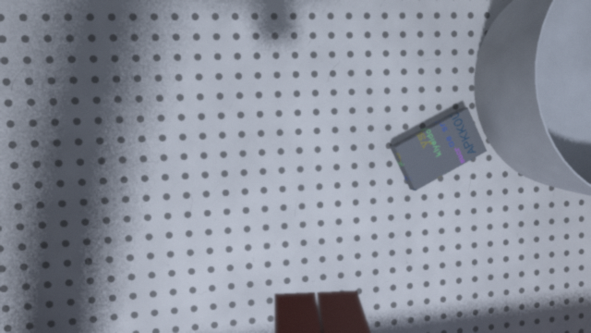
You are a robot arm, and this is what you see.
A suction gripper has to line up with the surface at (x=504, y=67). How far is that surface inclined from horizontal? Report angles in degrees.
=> 88°
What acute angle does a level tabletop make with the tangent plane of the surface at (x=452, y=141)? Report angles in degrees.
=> 0°
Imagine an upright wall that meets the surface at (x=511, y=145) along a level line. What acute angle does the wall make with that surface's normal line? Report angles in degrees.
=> 87°
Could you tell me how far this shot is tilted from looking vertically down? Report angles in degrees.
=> 10°
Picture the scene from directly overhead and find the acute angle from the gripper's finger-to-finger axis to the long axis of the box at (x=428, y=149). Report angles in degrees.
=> 26°
